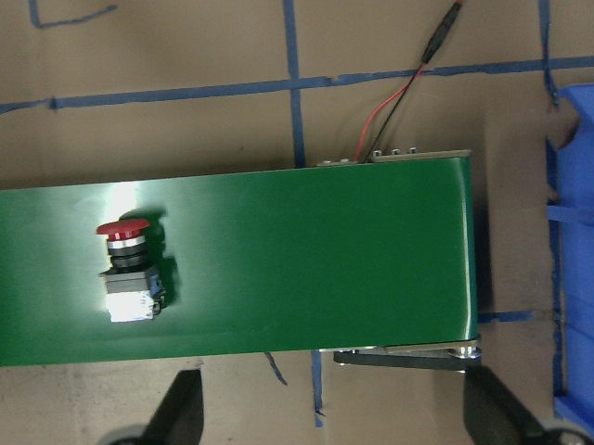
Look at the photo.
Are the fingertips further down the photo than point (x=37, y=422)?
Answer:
No
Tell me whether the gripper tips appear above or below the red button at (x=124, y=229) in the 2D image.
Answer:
Below
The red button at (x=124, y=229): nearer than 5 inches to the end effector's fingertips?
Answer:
No
